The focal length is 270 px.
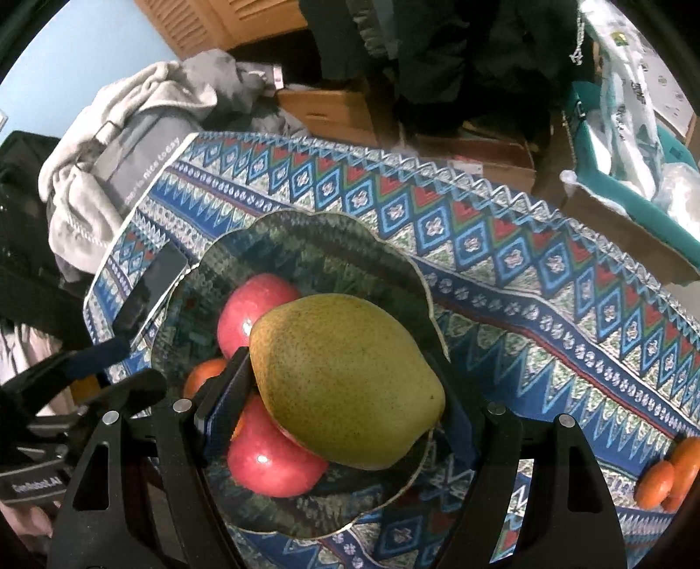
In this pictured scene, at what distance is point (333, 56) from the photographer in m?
0.37

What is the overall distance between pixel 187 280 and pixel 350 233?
16.2cm

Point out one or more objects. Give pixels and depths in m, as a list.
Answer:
- pear [345,377]: 0.079 m
- plate [307,237]: 0.254 m

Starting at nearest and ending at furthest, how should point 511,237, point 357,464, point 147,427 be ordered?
point 147,427 < point 357,464 < point 511,237

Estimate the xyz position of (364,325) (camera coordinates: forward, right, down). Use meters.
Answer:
(0.089, 0.009, 0.014)

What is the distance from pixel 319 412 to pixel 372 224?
18.2cm

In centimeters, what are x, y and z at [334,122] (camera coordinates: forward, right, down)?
(69.0, -1.2, -47.0)

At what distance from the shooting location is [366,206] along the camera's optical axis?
23.8 centimetres

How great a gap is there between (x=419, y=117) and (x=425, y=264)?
0.54 m

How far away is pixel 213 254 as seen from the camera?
0.24m

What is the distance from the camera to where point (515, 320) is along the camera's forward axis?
0.480 feet

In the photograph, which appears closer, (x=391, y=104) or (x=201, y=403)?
(x=201, y=403)

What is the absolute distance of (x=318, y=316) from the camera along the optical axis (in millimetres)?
92

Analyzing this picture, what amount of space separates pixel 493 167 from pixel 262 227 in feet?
1.55

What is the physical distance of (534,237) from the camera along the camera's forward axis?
0.17 metres

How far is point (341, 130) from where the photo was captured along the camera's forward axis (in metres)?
0.71

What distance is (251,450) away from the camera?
0.13 m

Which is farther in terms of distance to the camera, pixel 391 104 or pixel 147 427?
pixel 391 104
